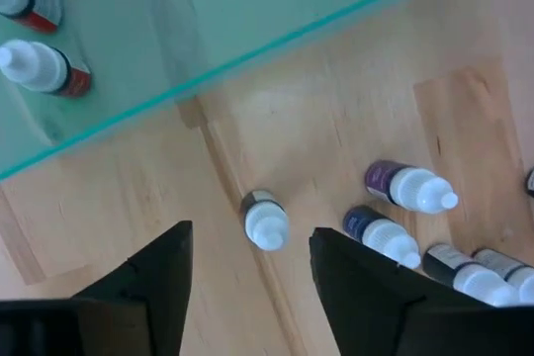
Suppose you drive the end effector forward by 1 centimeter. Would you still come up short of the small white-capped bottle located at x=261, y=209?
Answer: Yes
